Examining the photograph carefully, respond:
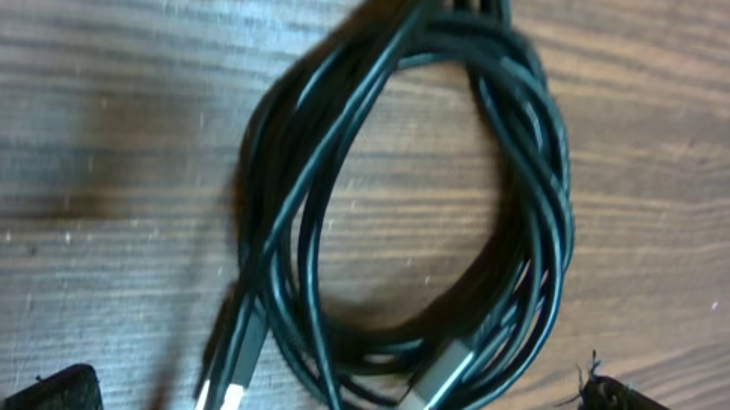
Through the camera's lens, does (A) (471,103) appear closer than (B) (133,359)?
No

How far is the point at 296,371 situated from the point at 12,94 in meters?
0.11

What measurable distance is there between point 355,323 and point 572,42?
0.401 feet

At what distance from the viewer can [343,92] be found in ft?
0.43

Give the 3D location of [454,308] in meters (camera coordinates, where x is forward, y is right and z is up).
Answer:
(0.179, 0.033, -0.038)

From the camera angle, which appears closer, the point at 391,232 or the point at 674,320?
the point at 391,232

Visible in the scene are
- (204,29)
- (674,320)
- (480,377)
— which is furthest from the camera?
(674,320)

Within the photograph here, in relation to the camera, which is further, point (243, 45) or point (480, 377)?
point (480, 377)

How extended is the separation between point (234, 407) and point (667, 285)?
0.621 ft

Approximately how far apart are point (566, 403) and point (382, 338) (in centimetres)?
10.3

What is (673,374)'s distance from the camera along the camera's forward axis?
0.766ft

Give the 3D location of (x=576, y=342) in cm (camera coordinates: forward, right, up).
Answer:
(20.5, 8.8, -5.8)

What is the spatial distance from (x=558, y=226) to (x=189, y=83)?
12.0 cm

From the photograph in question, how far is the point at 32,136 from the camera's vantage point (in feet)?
0.39

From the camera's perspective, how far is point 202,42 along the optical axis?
0.429 ft

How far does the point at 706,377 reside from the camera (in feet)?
0.80

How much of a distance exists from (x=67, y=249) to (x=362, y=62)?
0.09 metres

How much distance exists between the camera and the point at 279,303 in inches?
5.38

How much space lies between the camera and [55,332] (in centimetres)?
13.1

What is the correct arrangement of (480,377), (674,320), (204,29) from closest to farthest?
(204,29) → (480,377) → (674,320)

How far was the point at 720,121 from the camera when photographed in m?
0.21

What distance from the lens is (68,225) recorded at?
0.13 metres

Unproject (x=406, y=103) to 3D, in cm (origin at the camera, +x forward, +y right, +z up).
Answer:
(15.5, 1.3, 3.2)
